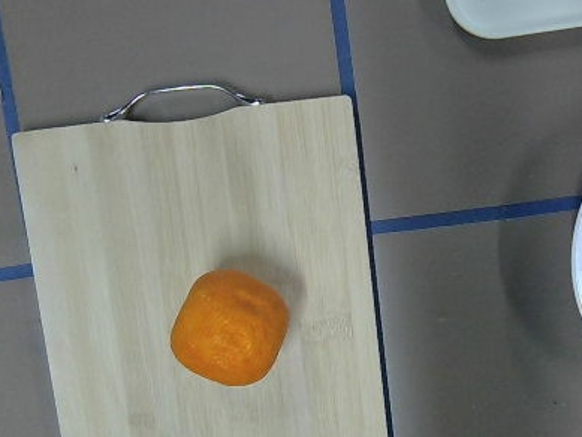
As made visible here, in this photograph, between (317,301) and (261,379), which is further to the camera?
(317,301)

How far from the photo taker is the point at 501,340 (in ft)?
1.62

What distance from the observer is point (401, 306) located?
49.9 cm

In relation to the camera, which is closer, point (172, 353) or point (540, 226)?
point (540, 226)

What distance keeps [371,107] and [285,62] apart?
6.8cm

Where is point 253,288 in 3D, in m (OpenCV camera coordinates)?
(-0.025, 0.047, 0.470)

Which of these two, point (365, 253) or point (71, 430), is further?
point (71, 430)

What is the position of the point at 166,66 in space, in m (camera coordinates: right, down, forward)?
(-0.086, -0.106, 0.501)

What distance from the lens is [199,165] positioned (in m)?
0.50

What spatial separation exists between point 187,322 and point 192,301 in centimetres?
1.4

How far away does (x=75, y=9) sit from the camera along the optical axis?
0.51m

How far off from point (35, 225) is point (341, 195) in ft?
0.73

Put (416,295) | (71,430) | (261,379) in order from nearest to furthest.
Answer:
(261,379), (416,295), (71,430)

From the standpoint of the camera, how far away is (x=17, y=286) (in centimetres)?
52.8

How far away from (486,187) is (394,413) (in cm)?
18.1

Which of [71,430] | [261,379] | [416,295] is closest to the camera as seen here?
[261,379]

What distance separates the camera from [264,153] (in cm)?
49.6

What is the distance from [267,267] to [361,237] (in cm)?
7.2

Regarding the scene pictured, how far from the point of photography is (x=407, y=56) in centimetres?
48.3

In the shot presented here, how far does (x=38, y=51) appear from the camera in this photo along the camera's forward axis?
51.0cm

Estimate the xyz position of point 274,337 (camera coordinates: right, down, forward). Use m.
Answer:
(-0.011, 0.080, 0.462)

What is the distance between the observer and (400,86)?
48.5 cm

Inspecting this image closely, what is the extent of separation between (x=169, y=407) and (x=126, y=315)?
0.252 ft
